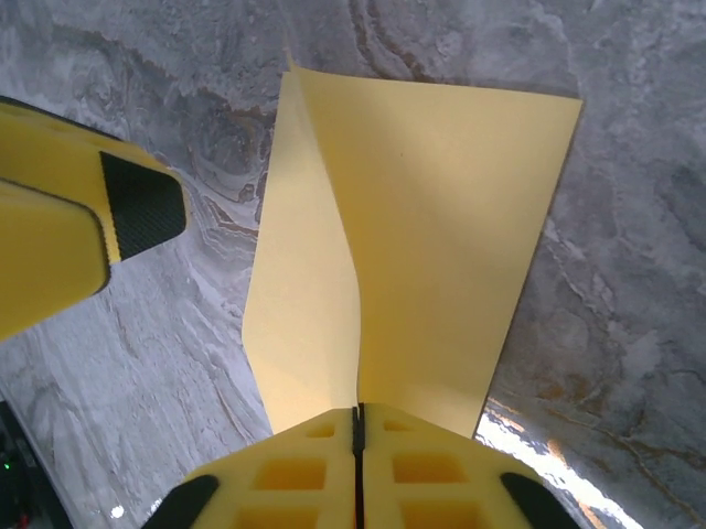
How far should you strafe to line up with the paper at (435, 176)?
The left-right offset of the paper at (435, 176) with respect to the end effector is 0.019 m to the right.

What's the range from the camera to the paper at (435, 176)?
Along the camera's viewing axis, the paper at (435, 176) is 0.109 m out.

